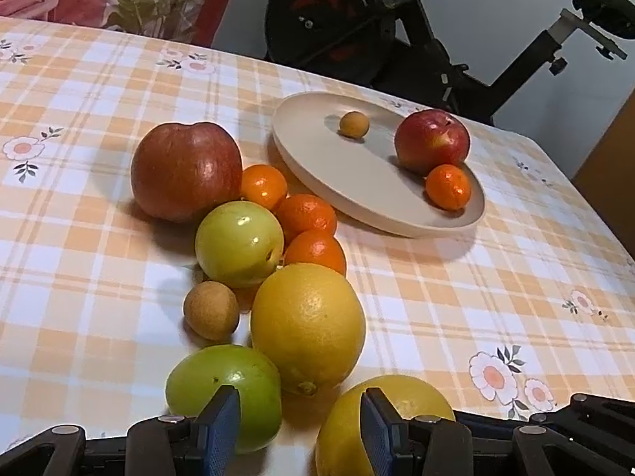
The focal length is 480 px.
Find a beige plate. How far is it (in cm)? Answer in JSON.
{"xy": [360, 177], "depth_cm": 39.2}
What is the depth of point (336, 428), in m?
0.180
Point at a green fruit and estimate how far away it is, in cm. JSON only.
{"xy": [238, 244], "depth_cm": 24.2}
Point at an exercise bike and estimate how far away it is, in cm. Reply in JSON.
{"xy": [334, 13], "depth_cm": 130.0}
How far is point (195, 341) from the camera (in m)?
0.237
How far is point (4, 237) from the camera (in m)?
0.237
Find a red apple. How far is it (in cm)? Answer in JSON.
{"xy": [187, 168], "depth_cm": 25.1}
